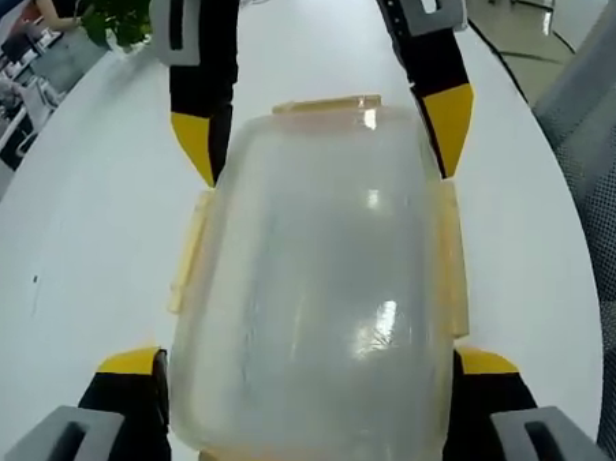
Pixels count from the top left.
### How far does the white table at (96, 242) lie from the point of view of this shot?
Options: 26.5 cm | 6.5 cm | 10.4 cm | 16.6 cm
26.5 cm

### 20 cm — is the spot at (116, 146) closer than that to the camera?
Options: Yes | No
No

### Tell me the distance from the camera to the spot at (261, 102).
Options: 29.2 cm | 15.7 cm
29.2 cm

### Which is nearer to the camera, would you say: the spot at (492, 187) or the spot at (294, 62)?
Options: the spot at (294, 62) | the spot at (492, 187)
the spot at (492, 187)

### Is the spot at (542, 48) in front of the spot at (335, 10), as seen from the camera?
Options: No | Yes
No

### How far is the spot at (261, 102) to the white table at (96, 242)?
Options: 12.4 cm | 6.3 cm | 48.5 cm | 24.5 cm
24.5 cm

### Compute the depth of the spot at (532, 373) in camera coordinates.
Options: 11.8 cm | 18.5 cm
11.8 cm

